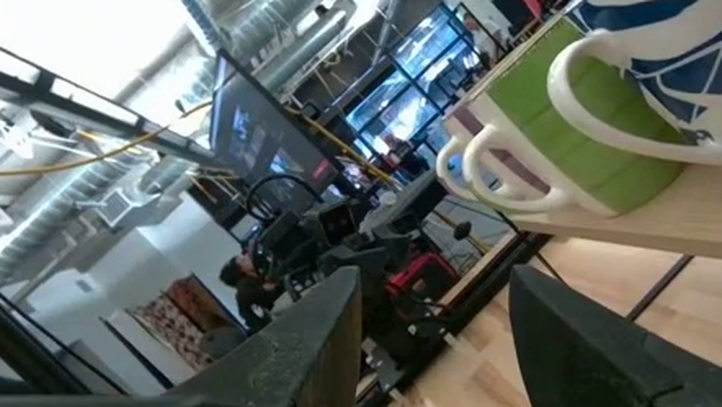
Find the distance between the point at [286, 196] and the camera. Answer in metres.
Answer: 1.405 m
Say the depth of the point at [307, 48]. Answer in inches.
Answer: 220.0 in
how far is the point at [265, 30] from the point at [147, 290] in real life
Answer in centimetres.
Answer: 299.0 cm
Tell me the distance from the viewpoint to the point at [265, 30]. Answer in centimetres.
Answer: 523.5 cm
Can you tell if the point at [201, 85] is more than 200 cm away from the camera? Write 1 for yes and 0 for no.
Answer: 1
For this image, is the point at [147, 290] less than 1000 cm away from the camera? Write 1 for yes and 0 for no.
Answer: 1
